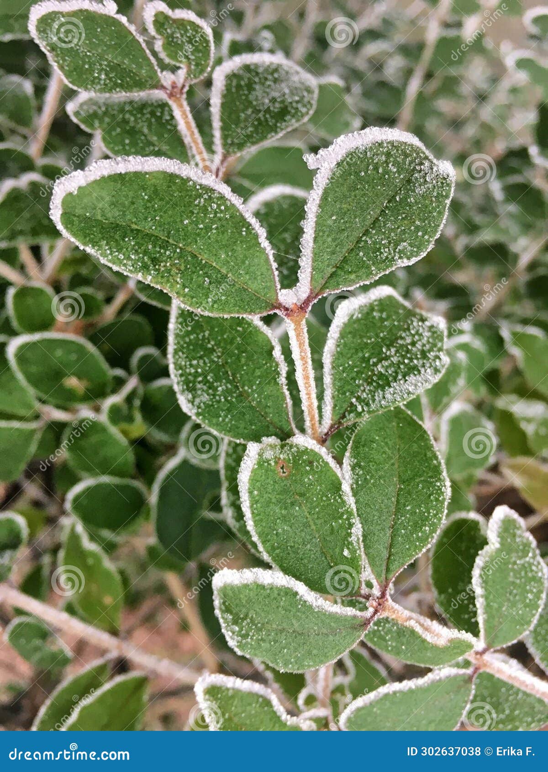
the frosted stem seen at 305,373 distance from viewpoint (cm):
9.4
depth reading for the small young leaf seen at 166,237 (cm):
8.4
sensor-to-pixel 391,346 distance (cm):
10.4
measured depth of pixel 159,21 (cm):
10.0
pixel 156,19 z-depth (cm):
10.0
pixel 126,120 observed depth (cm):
11.4
